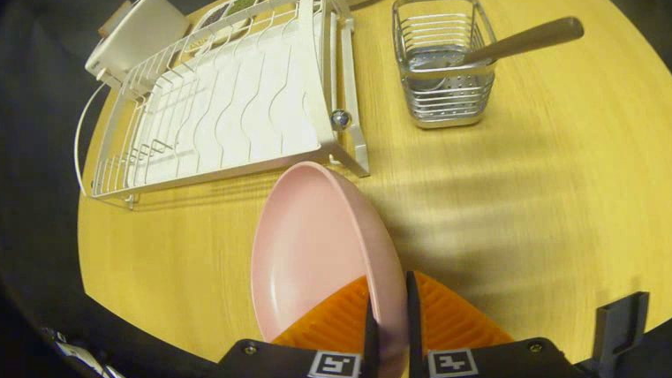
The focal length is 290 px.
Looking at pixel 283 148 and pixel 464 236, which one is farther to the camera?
pixel 283 148

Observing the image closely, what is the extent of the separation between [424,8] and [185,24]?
1.722 ft

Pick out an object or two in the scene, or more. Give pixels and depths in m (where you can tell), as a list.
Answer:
- spoon (502,45)
- pink plate (317,247)
- basket (442,60): 0.243 m
- dish rack (228,98): 0.349 m
- table (573,205): 0.178 m

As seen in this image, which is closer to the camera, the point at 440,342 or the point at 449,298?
the point at 440,342

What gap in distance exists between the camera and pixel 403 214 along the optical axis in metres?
0.232

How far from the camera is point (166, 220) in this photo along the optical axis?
1.108ft

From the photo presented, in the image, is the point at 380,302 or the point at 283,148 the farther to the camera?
the point at 283,148

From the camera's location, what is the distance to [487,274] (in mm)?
191

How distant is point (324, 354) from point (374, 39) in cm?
36.0

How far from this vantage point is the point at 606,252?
15.3 centimetres

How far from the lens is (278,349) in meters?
0.077

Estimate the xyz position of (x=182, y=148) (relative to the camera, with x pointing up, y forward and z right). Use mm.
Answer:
(56, 357, -216)

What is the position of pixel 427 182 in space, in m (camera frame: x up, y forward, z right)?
(0.006, 0.234, 0.076)

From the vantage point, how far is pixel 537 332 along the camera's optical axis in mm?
158

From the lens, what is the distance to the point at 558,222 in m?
0.180

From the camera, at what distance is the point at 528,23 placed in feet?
0.808

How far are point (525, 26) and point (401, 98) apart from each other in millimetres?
210

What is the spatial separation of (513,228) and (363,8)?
37.6cm
